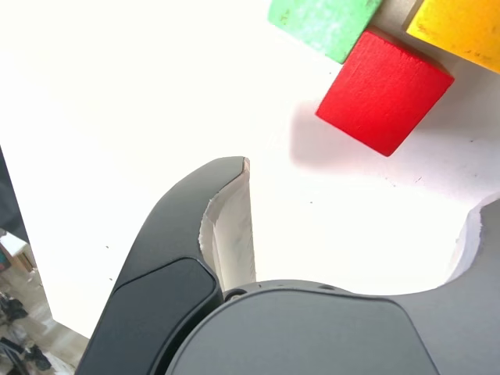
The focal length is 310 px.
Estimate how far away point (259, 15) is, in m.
0.166
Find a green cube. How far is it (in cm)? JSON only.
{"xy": [329, 25], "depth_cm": 12.3}
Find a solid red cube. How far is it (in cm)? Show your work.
Position in the image: (386, 87)
Endpoints: (342, 69), (423, 117)
Span in pixels = sqrt((423 - 342)**2 + (117 - 69)**2) = 94 px
Physical span ~ 4.0 cm
Distance = focal length * physical span / span in pixels = 310 * 4.0 / 94 = 13.2 cm
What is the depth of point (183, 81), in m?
0.203
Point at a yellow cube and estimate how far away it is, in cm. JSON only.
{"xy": [462, 27], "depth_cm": 10.9}
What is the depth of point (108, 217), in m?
0.311
